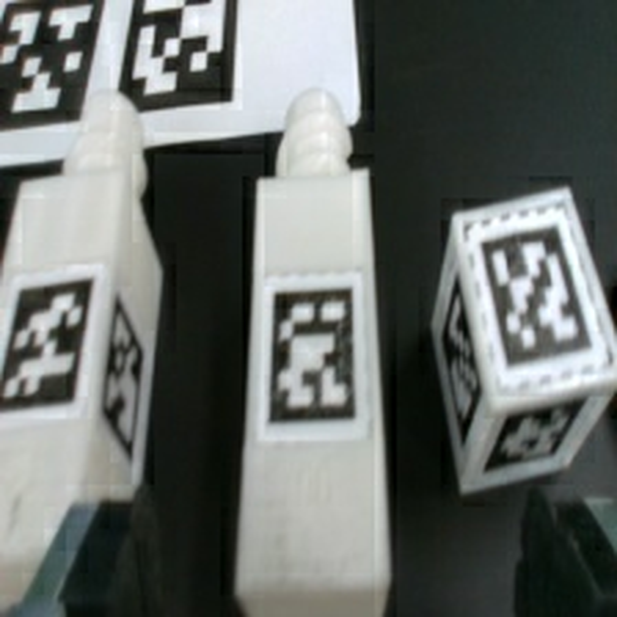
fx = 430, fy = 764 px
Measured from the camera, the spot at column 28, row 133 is 6.8 in away.
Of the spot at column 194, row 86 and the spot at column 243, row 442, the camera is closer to the spot at column 243, row 442.
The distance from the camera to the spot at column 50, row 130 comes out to 6.8 in.
